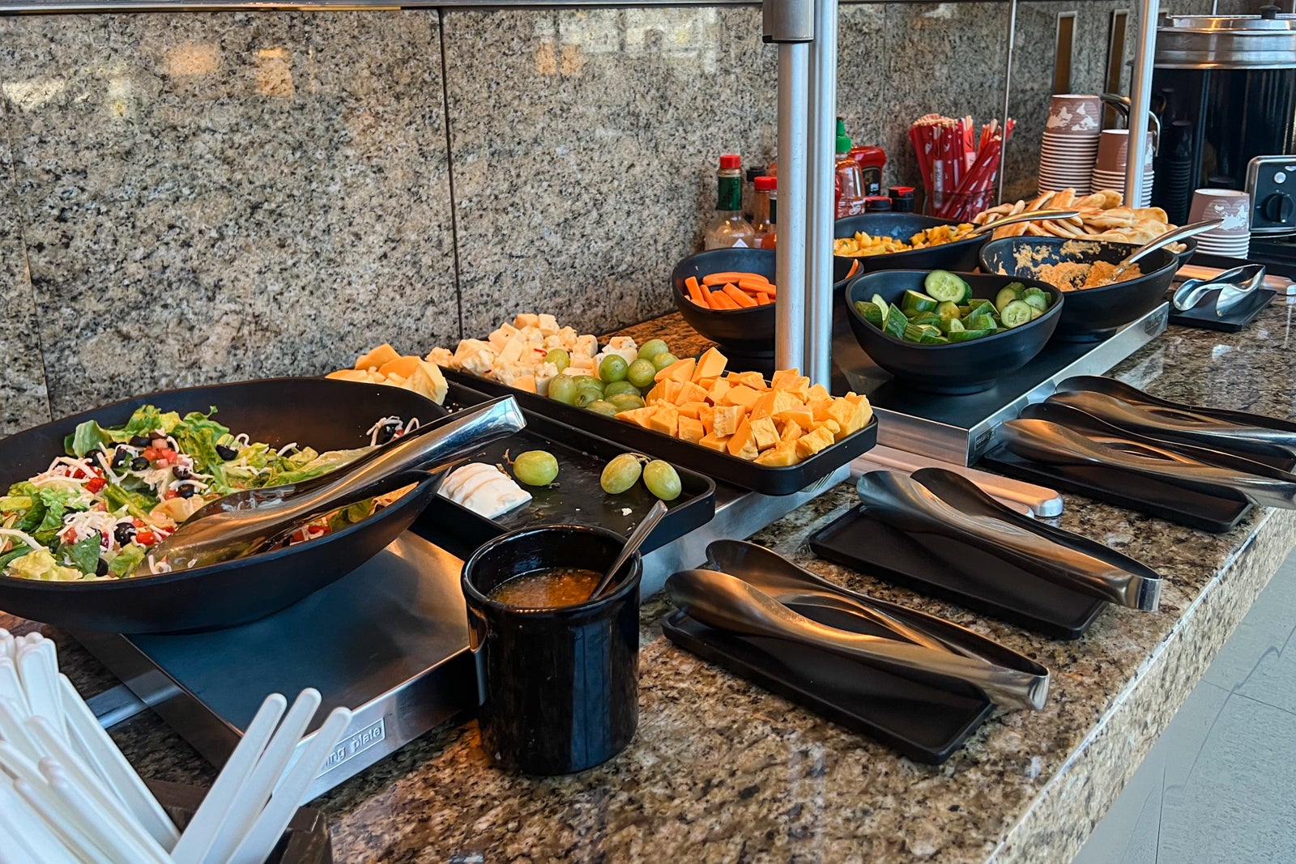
Looking at this picture, how long is the bowl of cucumber slice @ <950, 324>?
[1] 0.41 m
[2] 0.22 m
2
So how long's the bowl with crumbs @ <1088, 278>?
[1] 0.43 m
[2] 0.23 m
2
Which is further off, the bowl with crumbs @ <1088, 278> or the black rectangular tray @ <688, 451>?
[1] the bowl with crumbs
[2] the black rectangular tray
1
length the black oval serving bowl @ <952, 355> please
[1] 0.04 m
[2] 0.09 m
[3] 0.02 m
[4] 0.20 m
4
Estimate depth: the black oval serving bowl @ <952, 355>.
[1] 5.42 m
[2] 2.56 m
[3] 3.73 m
[4] 1.76 m
4
